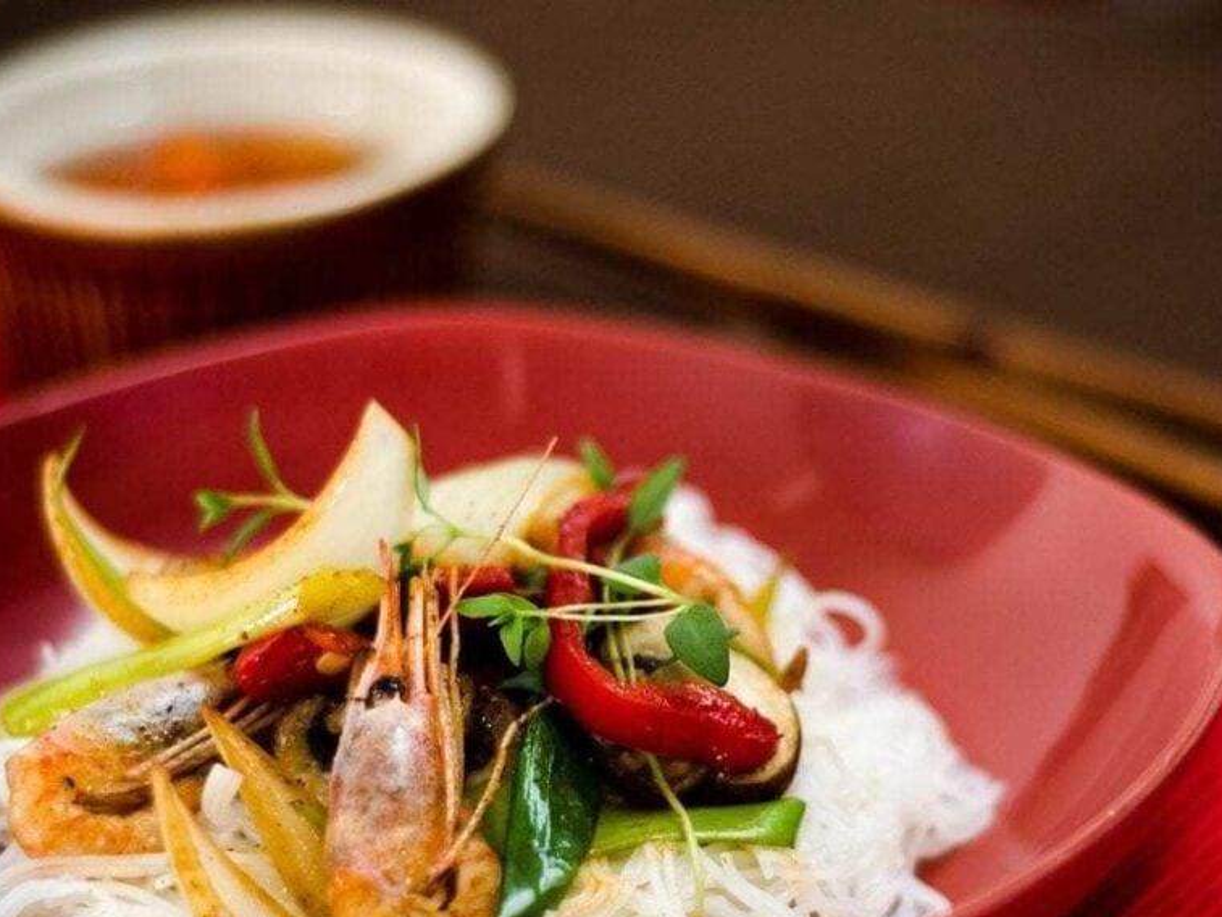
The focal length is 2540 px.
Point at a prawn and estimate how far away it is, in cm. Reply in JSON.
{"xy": [409, 806], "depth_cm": 35.5}
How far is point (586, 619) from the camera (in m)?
0.375
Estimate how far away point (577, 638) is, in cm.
37.5
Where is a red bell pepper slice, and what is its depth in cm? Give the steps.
Pixel: (640, 701)
Opposite edges: (557, 546), (722, 770)
Size in pixels = sqrt((722 - 557)^2 + (770 - 546)^2) = 278 px
Actual size ≈ 4.1 cm
Distance = focal length * actual size / size in pixels = 2540 * 4.1 / 278 = 37.5 cm
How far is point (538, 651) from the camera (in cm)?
37.6
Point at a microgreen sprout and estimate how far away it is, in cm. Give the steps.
Pixel: (617, 585)
Opposite edges: (412, 535), (735, 633)
Size in pixels = sqrt((735 - 412)^2 + (633 - 535)^2) = 338 px
Actual size ≈ 5.0 cm
Distance = focal length * actual size / size in pixels = 2540 * 5.0 / 338 = 37.6 cm
